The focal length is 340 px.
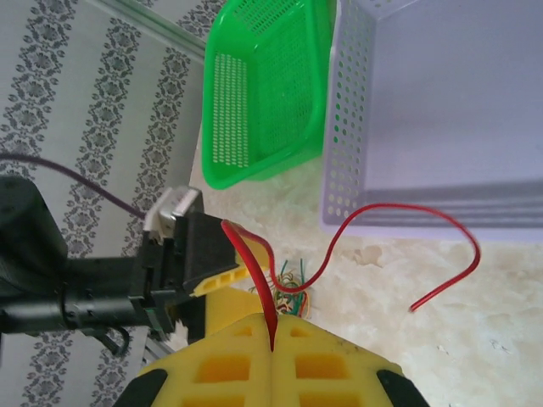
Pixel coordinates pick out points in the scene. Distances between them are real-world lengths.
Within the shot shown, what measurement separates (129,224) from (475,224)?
0.708m

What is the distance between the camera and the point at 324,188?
393 millimetres

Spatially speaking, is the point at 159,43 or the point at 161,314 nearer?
the point at 161,314

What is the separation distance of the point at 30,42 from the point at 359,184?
684 mm

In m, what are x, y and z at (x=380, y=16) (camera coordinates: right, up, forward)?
(0.154, 0.271, 0.469)

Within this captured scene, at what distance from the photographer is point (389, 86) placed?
17.40 inches

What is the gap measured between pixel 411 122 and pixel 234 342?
40.5cm

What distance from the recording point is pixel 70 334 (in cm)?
71.2

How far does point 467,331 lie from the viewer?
1.076 feet

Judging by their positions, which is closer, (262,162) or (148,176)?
(262,162)

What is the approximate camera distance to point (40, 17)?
2.137 feet

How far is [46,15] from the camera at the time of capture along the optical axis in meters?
0.657

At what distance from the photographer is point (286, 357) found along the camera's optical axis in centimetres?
6.9

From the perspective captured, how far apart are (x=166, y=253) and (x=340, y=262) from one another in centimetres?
27.4

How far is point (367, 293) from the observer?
16.31 inches

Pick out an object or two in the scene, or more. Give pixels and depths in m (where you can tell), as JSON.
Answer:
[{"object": "wire", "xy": [398, 205]}, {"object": "lavender basket", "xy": [339, 127], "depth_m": 0.417}]

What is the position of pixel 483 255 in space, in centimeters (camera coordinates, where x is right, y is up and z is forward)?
(21.1, -4.8, 33.0)
